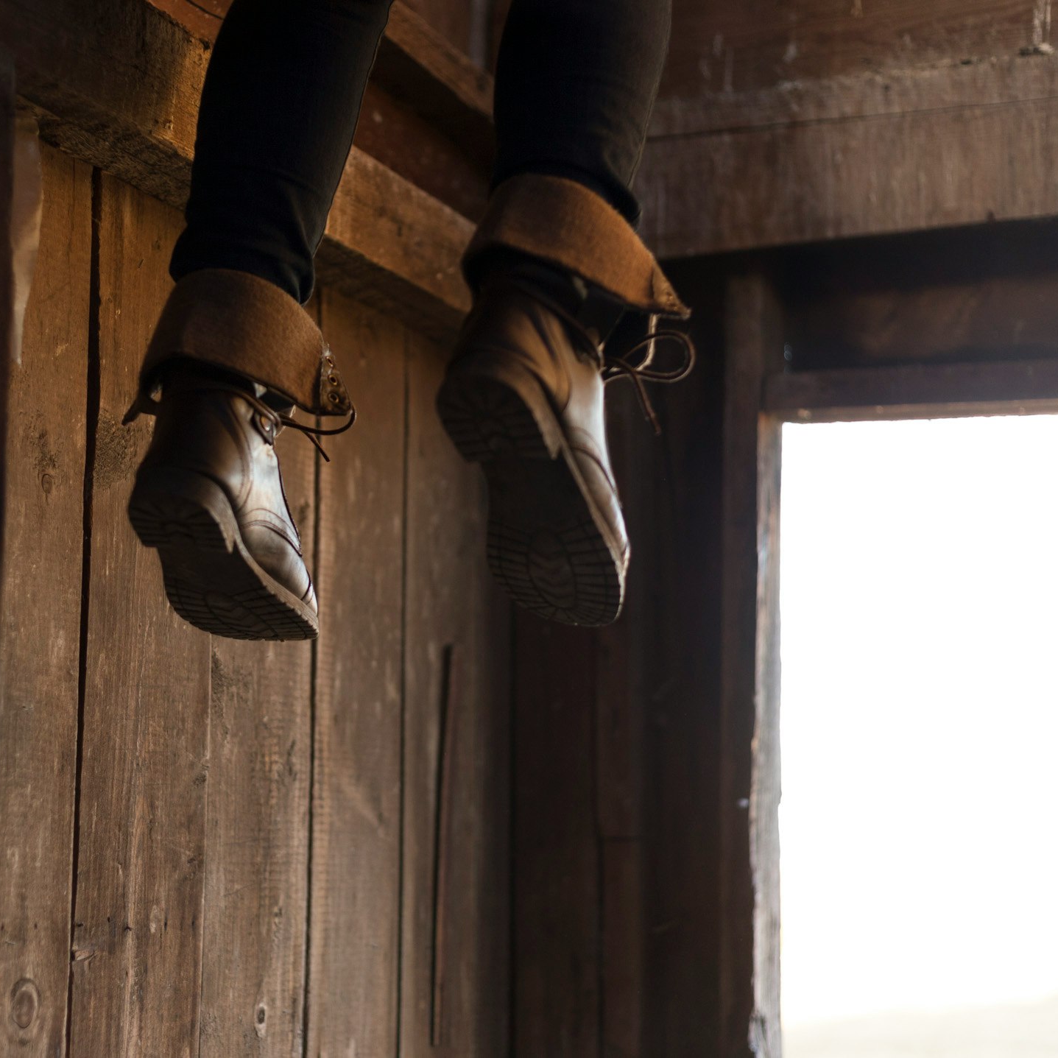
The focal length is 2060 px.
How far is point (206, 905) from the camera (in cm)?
162.8
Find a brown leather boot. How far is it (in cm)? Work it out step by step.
Location: (549, 389)
Edges: (549, 177), (549, 618)
Apparent size = 618 - 177 = 441 px
True size ≈ 27.8 cm
Depth = focal length × true size / apparent size = 2060 × 27.8 / 441 = 129.9 cm
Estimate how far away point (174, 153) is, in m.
1.519
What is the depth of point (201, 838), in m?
1.619
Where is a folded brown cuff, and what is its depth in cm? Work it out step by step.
Location: (575, 240)
Edges: (492, 197), (690, 313)
Apparent size = √((690 - 492)² + (313 - 197)²) = 229 px
True size ≈ 14.5 cm
Depth = focal length × true size / apparent size = 2060 × 14.5 / 229 = 130.4 cm
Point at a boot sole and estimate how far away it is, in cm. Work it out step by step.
Location: (534, 500)
Edges: (476, 376), (590, 623)
Apparent size = √((590 - 476)² + (623 - 376)²) = 272 px
True size ≈ 17.1 cm
Depth = focal length × true size / apparent size = 2060 × 17.1 / 272 = 129.5 cm
